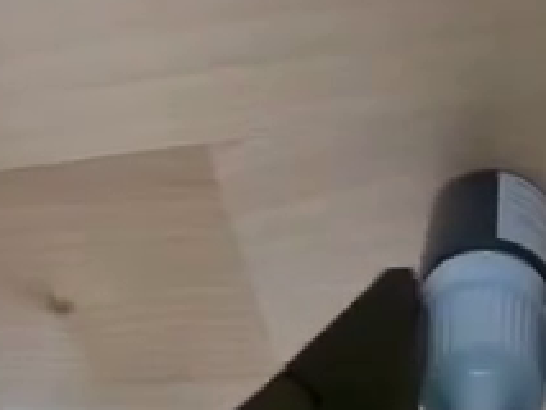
What depth does the camera see pixel (493, 32) at? Reply in plain English.
Answer:
In this image, the depth of pixel (493, 32) is roughly 111 millimeters.
Do you think the tiny food coloring bottle located at (493, 308) or pixel (226, 221) is closer to the camera? Reply in plain English.
Answer:
Looking at the tiny food coloring bottle located at (493, 308) and pixel (226, 221), what sits nearer the lens is the tiny food coloring bottle located at (493, 308).
Estimate the distance from the camera to pixel (370, 44). Reply in plain English.
Answer:
The depth at pixel (370, 44) is 118 millimeters.
Give the depth of pixel (419, 8) relative to the camera. Reply in plain English.
Answer:
The camera's distance to pixel (419, 8) comes out to 113 millimeters.
